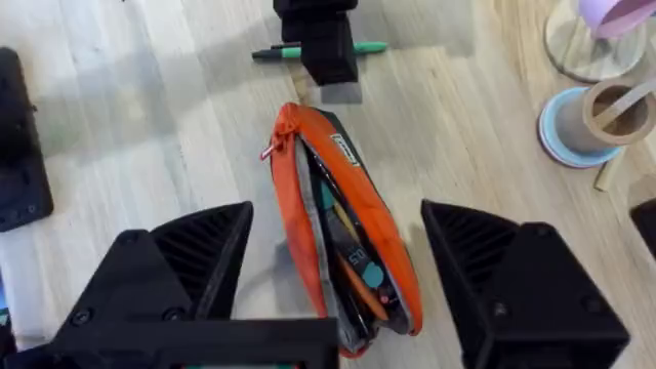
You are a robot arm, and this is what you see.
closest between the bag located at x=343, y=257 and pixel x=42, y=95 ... the bag located at x=343, y=257
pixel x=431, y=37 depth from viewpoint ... 0.406 metres
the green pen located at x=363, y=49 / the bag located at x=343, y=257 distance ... 0.219 metres
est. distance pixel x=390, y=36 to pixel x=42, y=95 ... 0.394 metres
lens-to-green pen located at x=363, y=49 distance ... 0.401 metres
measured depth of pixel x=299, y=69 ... 0.409 metres
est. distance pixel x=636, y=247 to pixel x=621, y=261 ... 0.020 metres
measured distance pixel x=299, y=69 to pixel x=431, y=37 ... 0.146 metres
